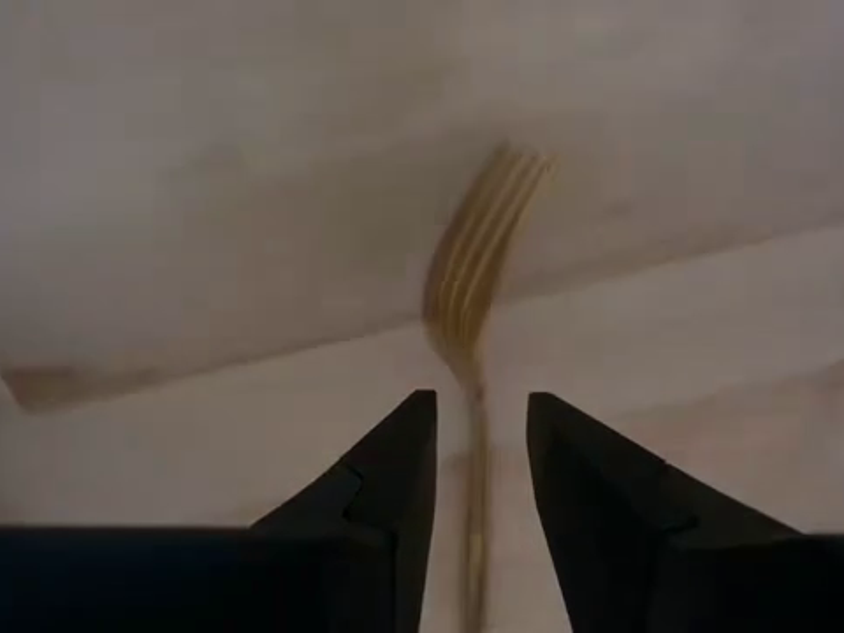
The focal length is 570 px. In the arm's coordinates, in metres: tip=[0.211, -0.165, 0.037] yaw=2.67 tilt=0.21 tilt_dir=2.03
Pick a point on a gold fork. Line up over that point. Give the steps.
Gold fork: pixel (466, 264)
Going straight down, the gripper lands at: (444, 306)
Gap right in the picture ≈ 0.006 m
Gap up in the picture ≈ 0.012 m
Picture right, in the arm's axes = (cos(yaw), sin(yaw)) = (cos(2.67), sin(2.67)) = (-0.891, 0.454)
Picture up, in the arm's axes = (-sin(yaw), cos(yaw)) = (-0.454, -0.891)
Move = gap right × picture right + gap up × picture up = 0.006 × (-0.891, 0.454) + 0.012 × (-0.454, -0.891) = (-0.011, -0.008) m
Goal = tip + move = (0.211, -0.165) + (-0.011, -0.008) = (0.200, -0.173) m
Distance to move = √((-0.011)² + (-0.008)²) = 0.014 m
Lined up already (within 0.02 m)? 0.014 < 0.02, so yes
